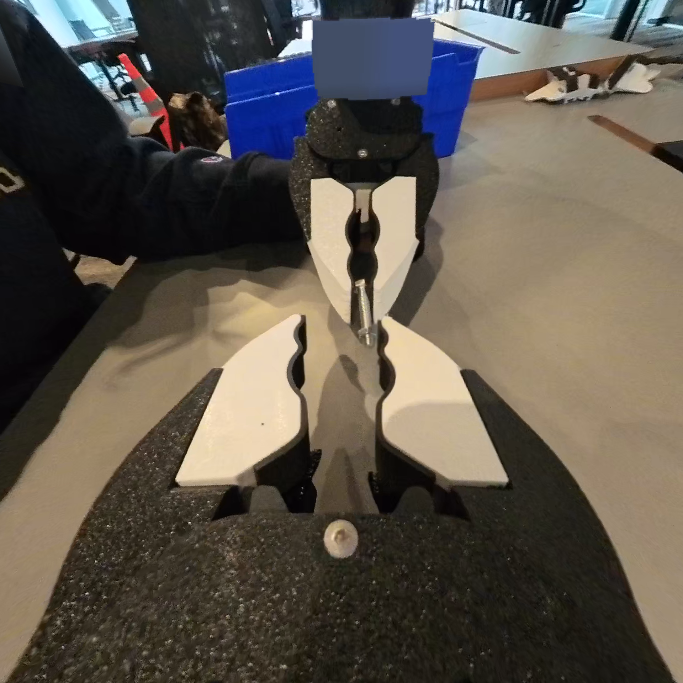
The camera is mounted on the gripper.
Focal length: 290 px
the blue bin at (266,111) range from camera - 299 mm
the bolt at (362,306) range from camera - 158 mm
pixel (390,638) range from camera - 38 mm
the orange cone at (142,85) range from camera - 1834 mm
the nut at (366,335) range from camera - 149 mm
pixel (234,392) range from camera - 84 mm
